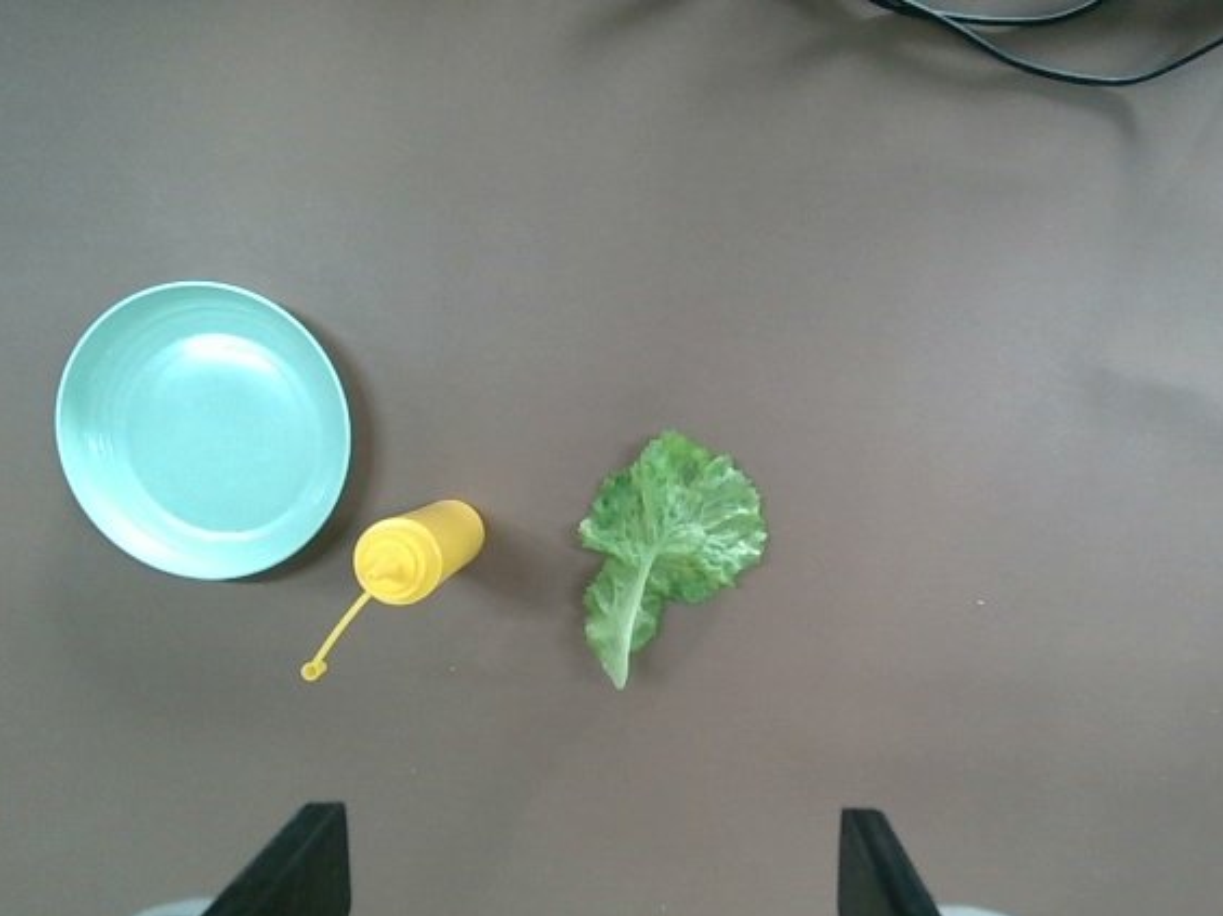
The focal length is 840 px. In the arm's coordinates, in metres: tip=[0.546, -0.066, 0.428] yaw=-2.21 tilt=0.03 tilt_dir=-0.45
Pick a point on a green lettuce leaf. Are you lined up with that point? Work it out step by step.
Green lettuce leaf: at (678, 529)
Spot straight below the gripper: (639, 560)
Error right in the image: about 0.027 m
Error up in the image: about 0.021 m
Image right, in the arm's axes = (cos(yaw), sin(yaw)) = (cos(-2.21), sin(-2.21)) = (-0.597, -0.803)
Image up, in the arm's axes = (-sin(yaw), cos(yaw)) = (0.803, -0.597)
Move = error right * image right + error up * image up = 0.027 * (-0.597, -0.803) + 0.021 * (0.803, -0.597) = (0.001, -0.034) m
New position = tip + move = (0.546, -0.066) + (0.001, -0.034) = (0.547, -0.100) m
Length of the move = sqrt(0.001^2 + (-0.034)^2) = 0.034 m
Lined up (within 0.02 m)? 0.034 >= 0.02, so no
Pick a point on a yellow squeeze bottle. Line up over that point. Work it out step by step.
Yellow squeeze bottle: at (408, 553)
Spot straight below the gripper: (639, 560)
Error right in the image: about -0.119 m
Error up in the image: about 0.023 m
Image right, in the arm's axes = (cos(yaw), sin(yaw)) = (cos(-2.21), sin(-2.21)) = (-0.597, -0.803)
Image up, in the arm's axes = (-sin(yaw), cos(yaw)) = (0.803, -0.597)
Move = error right * image right + error up * image up = -0.119 * (-0.597, -0.803) + 0.023 * (0.803, -0.597) = (0.090, 0.082) m
New position = tip + move = (0.546, -0.066) + (0.090, 0.082) = (0.636, 0.016) m
Length of the move = sqrt(0.090^2 + 0.082^2) = 0.122 m
Lined up before moving (within 0.02 m)? 0.122 >= 0.02, so no
